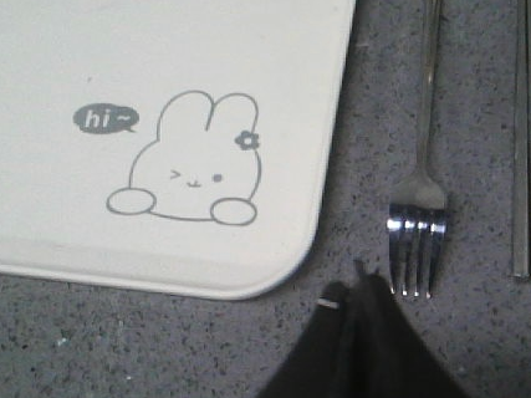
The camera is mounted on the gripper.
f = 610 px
Question: Where along the depth axis is the tray at <152, 24>, counting from the camera? Tell me briefly.
Answer: 13.0 in or so.

Question: Going 2 in along the direction the fingers point: short of the fork at <417, 209> still?
Answer: Yes

Question: I need to center on the tray at <152, 24>. Shift left or right? Tell me briefly.
Answer: left

Question: How big a vertical shift, in the gripper's own frame, aims the gripper at the tray at <152, 24>? Tell me briefly.
Answer: Around 0.9 in up, I think.

Question: Determine whether the fork at <417, 209> is positioned to the right of the gripper in the frame.
Answer: Yes

